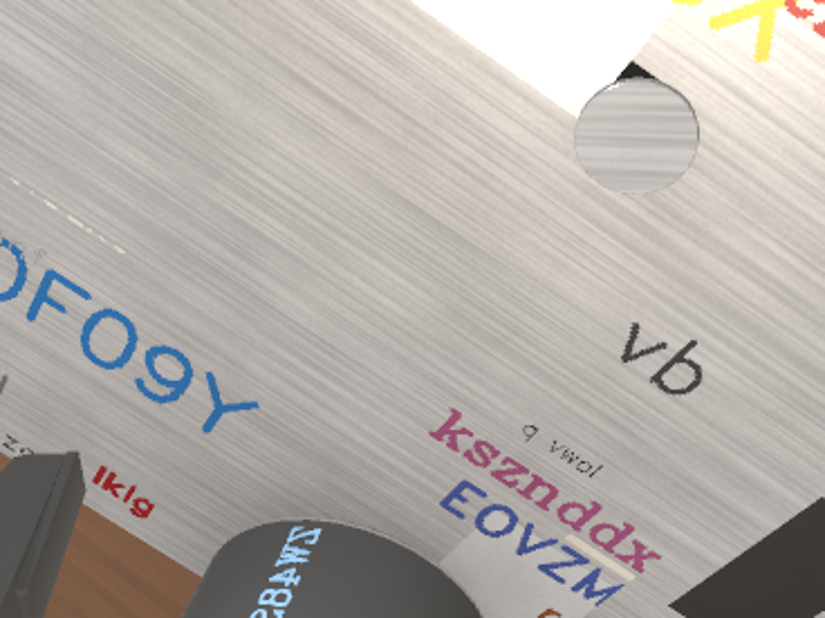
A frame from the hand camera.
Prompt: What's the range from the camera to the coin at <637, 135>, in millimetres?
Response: 171

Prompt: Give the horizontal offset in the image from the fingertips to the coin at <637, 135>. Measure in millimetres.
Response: right 33

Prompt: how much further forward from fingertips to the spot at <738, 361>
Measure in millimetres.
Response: 71

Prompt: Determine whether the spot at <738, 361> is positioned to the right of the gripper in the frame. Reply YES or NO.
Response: YES

